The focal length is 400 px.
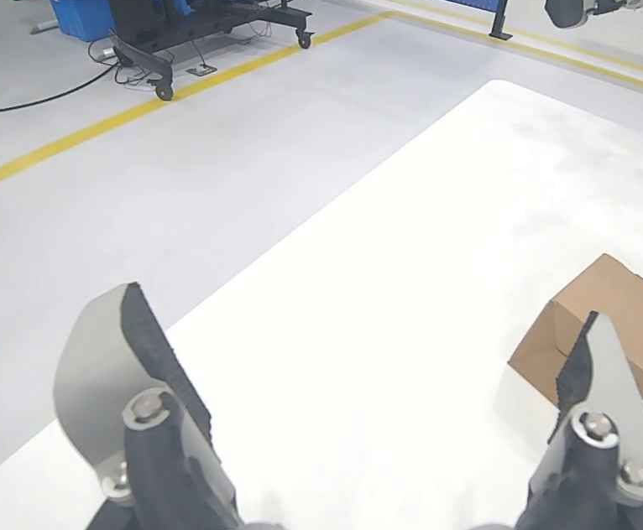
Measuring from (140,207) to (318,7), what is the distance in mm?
2506

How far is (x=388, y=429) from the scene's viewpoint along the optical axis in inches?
10.37

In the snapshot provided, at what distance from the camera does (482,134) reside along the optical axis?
0.557 metres

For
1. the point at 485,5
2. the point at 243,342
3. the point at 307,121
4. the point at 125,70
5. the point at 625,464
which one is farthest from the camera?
the point at 485,5

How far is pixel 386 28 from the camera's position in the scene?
285.2 centimetres

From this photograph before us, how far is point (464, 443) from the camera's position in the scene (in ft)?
0.839

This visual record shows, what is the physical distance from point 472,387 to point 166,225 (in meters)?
1.276

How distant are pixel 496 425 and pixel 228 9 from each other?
2.719m

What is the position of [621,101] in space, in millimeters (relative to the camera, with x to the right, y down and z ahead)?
(1789, -998, 2201)

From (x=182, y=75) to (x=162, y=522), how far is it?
245.6 cm

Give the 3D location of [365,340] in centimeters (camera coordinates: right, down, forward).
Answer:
(3.5, 6.0, 31.6)

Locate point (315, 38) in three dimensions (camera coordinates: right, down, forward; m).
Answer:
(-0.037, -1.429, 2.647)

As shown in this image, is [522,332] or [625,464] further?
[522,332]

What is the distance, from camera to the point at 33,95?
206.4 centimetres

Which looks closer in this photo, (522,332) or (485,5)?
(522,332)

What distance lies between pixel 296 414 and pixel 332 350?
0.190ft

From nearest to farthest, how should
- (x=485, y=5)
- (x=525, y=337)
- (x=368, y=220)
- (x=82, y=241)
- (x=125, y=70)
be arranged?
(x=525, y=337) → (x=368, y=220) → (x=82, y=241) → (x=125, y=70) → (x=485, y=5)

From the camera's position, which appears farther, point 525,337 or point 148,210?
point 148,210

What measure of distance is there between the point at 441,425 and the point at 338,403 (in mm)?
74

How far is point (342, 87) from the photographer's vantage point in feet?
7.068

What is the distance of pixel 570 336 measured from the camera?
0.812ft

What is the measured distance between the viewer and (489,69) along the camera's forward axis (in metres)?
2.430

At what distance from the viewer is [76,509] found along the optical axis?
233 mm
